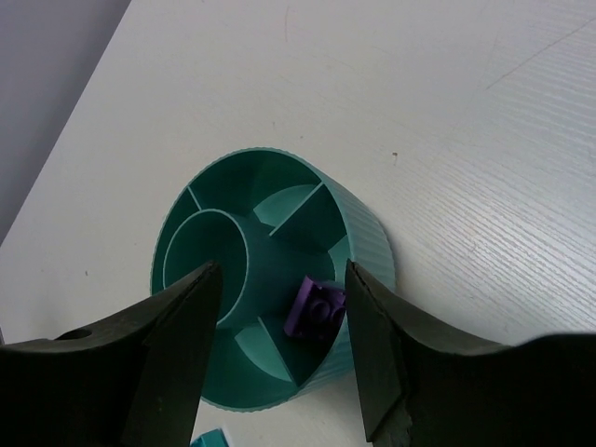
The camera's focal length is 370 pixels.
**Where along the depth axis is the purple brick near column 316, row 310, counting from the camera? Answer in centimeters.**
I'd estimate 20.1 cm.

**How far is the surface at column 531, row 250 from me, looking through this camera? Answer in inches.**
I'd say 8.5 in.

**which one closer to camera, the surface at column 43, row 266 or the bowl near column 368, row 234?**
The bowl near column 368, row 234 is nearer the lens.

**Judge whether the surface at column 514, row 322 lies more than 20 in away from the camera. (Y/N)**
N

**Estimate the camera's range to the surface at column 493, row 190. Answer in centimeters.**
It's about 23.2 cm away.

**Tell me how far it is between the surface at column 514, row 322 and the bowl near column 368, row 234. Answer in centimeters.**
Roughly 10.4 cm.

